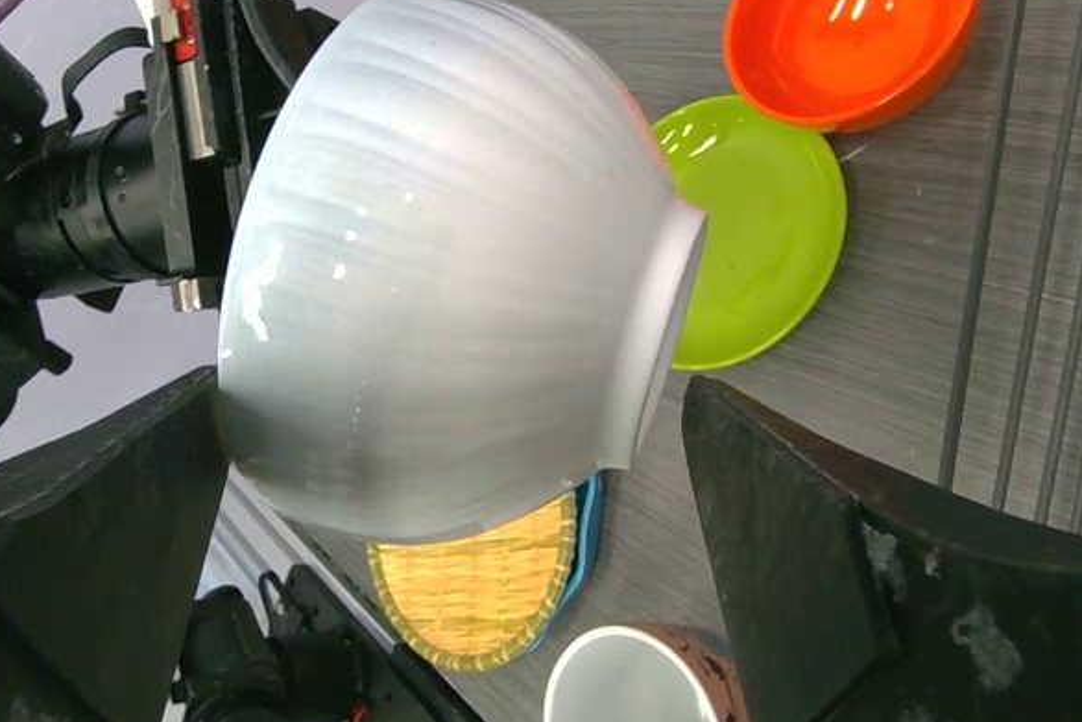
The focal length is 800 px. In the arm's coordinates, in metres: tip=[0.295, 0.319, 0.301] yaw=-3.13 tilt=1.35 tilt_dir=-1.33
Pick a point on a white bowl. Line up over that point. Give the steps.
White bowl: pixel (468, 244)
Going straight down, the gripper lands at: (453, 392)
Offset right in the image ≈ 0.023 m
Offset up in the image ≈ 0.016 m
Image right, in the arm's axes = (cos(yaw), sin(yaw)) = (cos(-3.13), sin(-3.13)) = (-1.000, -0.012)
Image up, in the arm's axes = (-sin(yaw), cos(yaw)) = (0.012, -1.000)
Move = offset right × image right + offset up × image up = 0.023 × (-1.000, -0.012) + 0.016 × (0.012, -1.000) = (-0.023, -0.016) m
New position = tip + move = (0.295, 0.319) + (-0.023, -0.016) = (0.272, 0.303) m
Distance to move = √((-0.023)² + (-0.016)²) = 0.028 m
Lined up before moving (within 0.02 m)? 0.028 ≥ 0.02, so no
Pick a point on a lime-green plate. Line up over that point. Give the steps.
Lime-green plate: pixel (756, 168)
Going straight down, the gripper lands at: (453, 392)
Offset right in the image ≈ -0.051 m, after correcting for the viewing angle (in raw pixels, the point is right of the landing spot)
Offset up in the image ≈ 0.181 m
Image right, in the arm's axes = (cos(yaw), sin(yaw)) = (cos(-3.13), sin(-3.13)) = (-1.000, -0.012)
Image up, in the arm's axes = (-sin(yaw), cos(yaw)) = (0.012, -1.000)
Move = offset right × image right + offset up × image up = -0.051 × (-1.000, -0.012) + 0.181 × (0.012, -1.000) = (0.053, -0.180) m
New position = tip + move = (0.295, 0.319) + (0.053, -0.180) = (0.348, 0.139) m
Distance to move = √(0.053² + (-0.180)²) = 0.188 m
Lined up before moving (within 0.02 m)? 0.188 ≥ 0.02, so no
